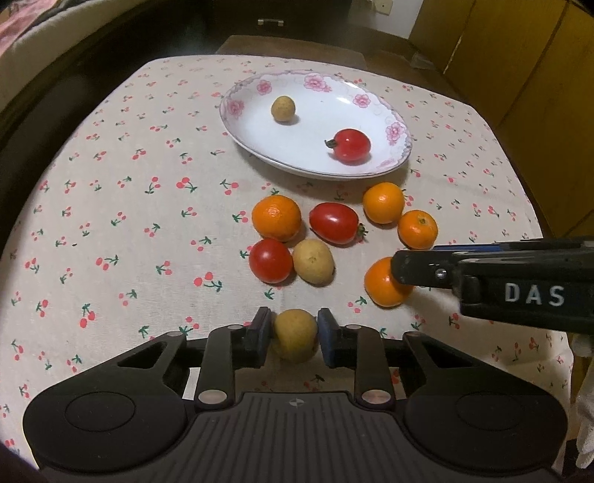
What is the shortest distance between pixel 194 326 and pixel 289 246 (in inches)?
3.45

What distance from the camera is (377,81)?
0.355 metres

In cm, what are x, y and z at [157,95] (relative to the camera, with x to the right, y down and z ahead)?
(-17.3, -19.5, 28.0)

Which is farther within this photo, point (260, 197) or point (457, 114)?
point (457, 114)

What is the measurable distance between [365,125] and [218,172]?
0.168 meters

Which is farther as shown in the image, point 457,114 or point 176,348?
point 457,114

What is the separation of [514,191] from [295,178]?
0.304 metres

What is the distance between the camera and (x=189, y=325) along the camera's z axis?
0.164 m

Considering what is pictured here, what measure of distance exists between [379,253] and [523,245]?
0.365ft

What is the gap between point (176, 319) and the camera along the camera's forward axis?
0.164m

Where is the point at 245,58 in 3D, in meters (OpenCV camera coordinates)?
(-0.075, -0.294, 0.349)

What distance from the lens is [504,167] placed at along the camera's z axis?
307 millimetres

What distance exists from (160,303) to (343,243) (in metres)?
0.139

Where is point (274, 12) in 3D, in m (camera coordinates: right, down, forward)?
(-0.072, -0.854, 0.723)

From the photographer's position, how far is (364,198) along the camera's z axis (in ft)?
0.699

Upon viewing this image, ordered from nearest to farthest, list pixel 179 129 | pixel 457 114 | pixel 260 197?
pixel 260 197
pixel 179 129
pixel 457 114

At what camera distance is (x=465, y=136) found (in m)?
0.326

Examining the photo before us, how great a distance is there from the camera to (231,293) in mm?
179

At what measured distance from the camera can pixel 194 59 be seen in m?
0.342

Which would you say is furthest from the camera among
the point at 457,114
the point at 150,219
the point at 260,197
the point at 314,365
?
the point at 457,114

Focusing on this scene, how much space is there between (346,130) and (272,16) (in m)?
0.909

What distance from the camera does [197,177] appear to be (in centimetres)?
22.1
